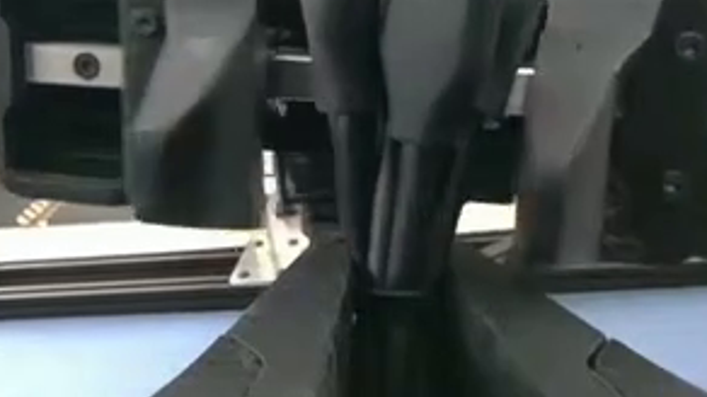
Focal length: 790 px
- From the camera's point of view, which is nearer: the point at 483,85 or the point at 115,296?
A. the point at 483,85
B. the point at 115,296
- A. the point at 483,85
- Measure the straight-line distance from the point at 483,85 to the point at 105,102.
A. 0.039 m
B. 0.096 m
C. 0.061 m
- B. 0.096 m
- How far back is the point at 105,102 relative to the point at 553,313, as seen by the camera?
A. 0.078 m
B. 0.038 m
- A. 0.078 m
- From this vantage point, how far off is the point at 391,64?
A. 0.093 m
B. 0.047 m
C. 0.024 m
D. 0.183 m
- A. 0.093 m
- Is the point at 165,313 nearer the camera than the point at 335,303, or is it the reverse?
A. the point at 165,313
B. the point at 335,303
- B. the point at 335,303
